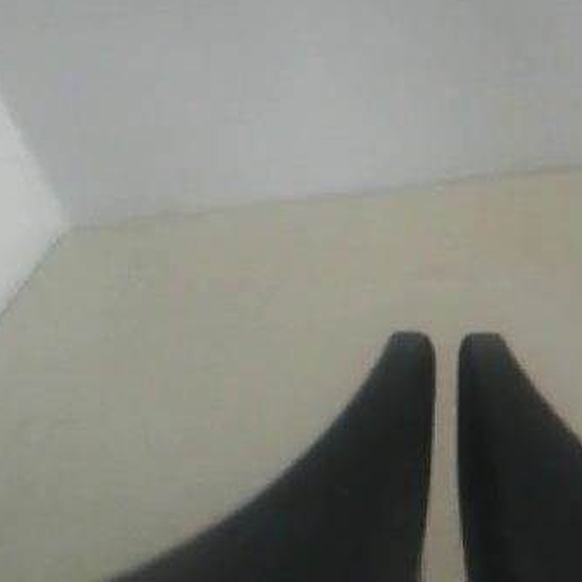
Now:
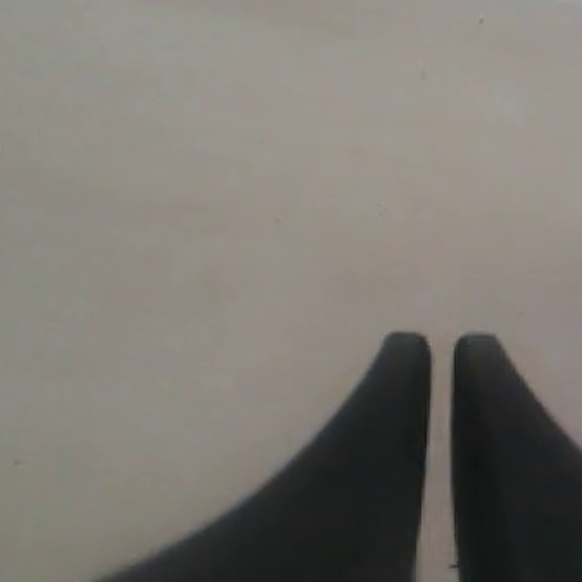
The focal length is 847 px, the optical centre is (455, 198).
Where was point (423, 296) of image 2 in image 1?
out of view
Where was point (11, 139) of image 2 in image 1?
hidden
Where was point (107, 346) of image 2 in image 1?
out of view
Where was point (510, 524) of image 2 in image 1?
on the gripper
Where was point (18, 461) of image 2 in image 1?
out of view
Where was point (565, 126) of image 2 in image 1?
out of view
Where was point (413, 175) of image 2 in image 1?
out of view
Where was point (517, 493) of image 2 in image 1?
on the gripper
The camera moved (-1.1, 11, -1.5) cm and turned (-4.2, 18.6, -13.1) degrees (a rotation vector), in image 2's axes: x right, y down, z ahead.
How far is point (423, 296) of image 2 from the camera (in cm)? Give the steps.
Same point in image 1: out of view, so can't triangulate
Estimated depth ≈ 37.9 cm
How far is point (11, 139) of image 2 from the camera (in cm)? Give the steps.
Same point in image 1: hidden, so can't triangulate
Estimated depth ≈ 42.2 cm
